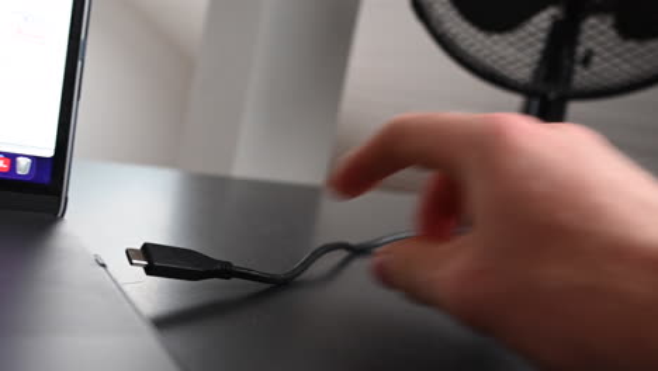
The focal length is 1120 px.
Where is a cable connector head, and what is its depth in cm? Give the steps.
Pixel: (177, 263)
Edges: (125, 253), (231, 271)
Size in the image = sqrt((231 - 125)**2 + (271 - 253)**2) = 108 px
Physical size ~ 3.8 cm
Depth = focal length * physical size / size in the image = 1120 * 3.8 / 108 = 39.4 cm
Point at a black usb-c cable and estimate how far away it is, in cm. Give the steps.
Pixel: (227, 269)
Edges: (131, 263), (412, 235)
Size in the image = sqrt((412 - 131)**2 + (263 - 235)**2) = 282 px
Physical size ~ 10.0 cm
Depth = focal length * physical size / size in the image = 1120 * 10.0 / 282 = 39.7 cm
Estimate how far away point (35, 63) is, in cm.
44.0
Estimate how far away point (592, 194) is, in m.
0.304
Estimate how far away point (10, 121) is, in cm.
43.9
